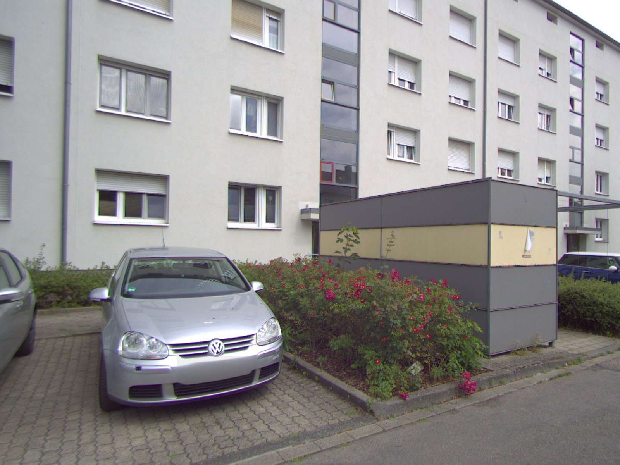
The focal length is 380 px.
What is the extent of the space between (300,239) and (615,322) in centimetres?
873

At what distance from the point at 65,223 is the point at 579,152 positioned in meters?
25.4

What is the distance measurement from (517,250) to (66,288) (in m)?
8.64

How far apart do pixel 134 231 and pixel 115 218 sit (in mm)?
613

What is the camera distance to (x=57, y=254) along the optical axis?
9741 mm

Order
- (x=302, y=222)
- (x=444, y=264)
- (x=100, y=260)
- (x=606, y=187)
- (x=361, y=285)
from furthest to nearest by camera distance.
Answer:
(x=606, y=187)
(x=302, y=222)
(x=100, y=260)
(x=444, y=264)
(x=361, y=285)

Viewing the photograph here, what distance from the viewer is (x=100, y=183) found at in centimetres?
1042

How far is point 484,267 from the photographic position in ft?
15.7

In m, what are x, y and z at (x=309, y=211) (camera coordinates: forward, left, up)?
(12.23, 0.01, 0.65)

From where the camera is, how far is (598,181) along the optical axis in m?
23.3

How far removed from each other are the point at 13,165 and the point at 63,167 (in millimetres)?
945

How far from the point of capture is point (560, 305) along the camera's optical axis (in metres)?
6.88

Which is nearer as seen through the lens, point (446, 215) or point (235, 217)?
point (446, 215)

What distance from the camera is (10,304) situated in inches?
168

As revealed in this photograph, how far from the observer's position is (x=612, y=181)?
23.5 m

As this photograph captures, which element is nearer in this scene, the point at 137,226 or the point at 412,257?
the point at 412,257

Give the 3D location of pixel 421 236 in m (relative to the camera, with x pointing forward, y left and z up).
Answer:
(5.83, -1.74, -0.06)

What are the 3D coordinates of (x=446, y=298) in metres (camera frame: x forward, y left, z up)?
(5.32, -1.95, -0.91)

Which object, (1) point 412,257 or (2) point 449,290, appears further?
(1) point 412,257

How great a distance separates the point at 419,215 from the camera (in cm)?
586

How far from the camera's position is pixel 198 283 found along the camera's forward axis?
5.12 metres

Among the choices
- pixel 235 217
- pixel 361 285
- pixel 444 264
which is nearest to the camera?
pixel 361 285

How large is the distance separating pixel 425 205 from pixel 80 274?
7609 mm
